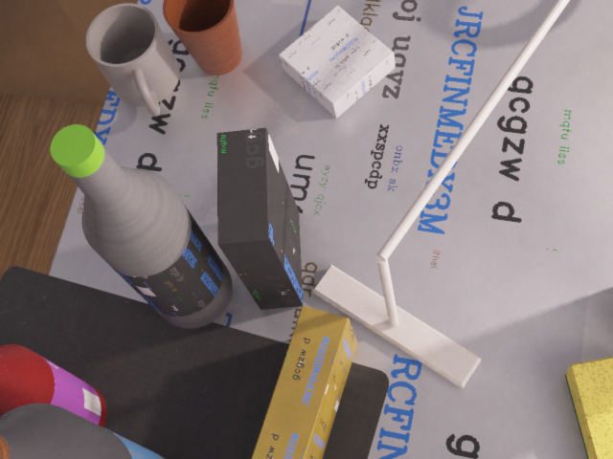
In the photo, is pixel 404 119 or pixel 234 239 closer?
pixel 234 239

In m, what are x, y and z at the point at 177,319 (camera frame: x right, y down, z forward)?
(-0.116, 0.081, 0.822)

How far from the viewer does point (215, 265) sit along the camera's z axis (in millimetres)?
792

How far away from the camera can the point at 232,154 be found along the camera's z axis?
0.71 m

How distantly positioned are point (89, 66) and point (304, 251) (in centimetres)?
118.8

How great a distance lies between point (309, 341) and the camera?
2.433 feet

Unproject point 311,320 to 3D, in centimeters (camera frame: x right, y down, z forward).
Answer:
(0.4, 7.5, 74.8)

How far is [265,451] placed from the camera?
28.11 inches

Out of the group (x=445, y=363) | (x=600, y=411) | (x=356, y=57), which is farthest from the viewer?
(x=356, y=57)

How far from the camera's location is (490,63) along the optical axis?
90.7 centimetres

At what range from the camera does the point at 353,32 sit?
0.91m

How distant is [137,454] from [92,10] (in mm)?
1323

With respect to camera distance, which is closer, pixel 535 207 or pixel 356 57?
pixel 535 207

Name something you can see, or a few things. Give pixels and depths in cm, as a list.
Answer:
- cup (213, 43): 88.1 cm

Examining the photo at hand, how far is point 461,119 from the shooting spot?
88.9 centimetres

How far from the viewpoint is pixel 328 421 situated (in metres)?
0.77

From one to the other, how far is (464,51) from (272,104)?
0.655ft

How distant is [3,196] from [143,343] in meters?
1.30
